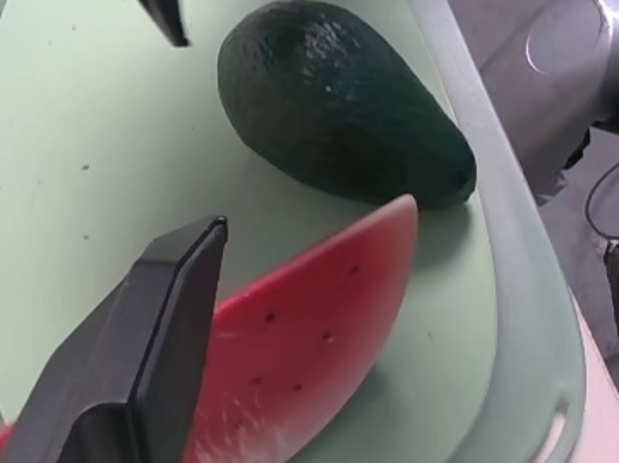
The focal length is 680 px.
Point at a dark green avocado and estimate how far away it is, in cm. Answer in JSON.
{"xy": [321, 98], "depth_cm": 21.8}
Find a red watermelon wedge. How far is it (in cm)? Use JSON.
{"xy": [295, 342], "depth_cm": 16.2}
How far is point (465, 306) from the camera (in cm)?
22.8
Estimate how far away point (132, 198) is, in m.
0.25
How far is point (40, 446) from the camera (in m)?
0.07
